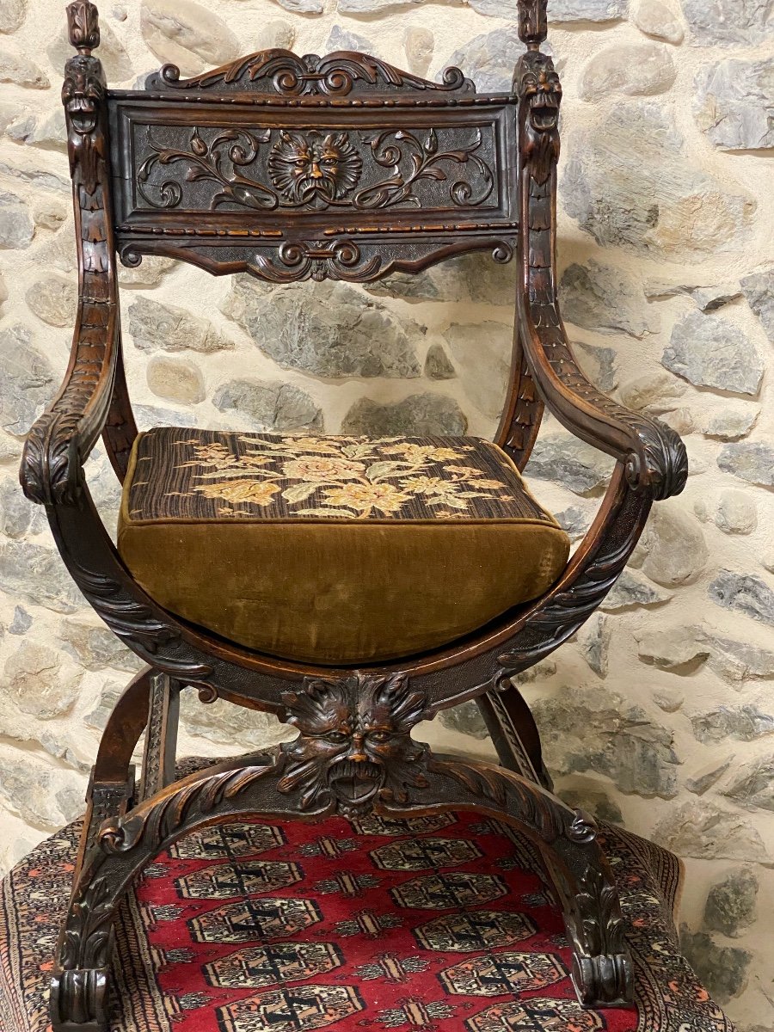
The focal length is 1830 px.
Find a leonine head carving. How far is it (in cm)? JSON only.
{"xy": [354, 742], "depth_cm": 192.4}
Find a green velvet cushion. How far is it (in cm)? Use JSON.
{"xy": [332, 538], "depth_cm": 188.9}
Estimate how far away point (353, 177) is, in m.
2.305
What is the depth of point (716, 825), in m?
2.604
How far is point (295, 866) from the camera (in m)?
2.239
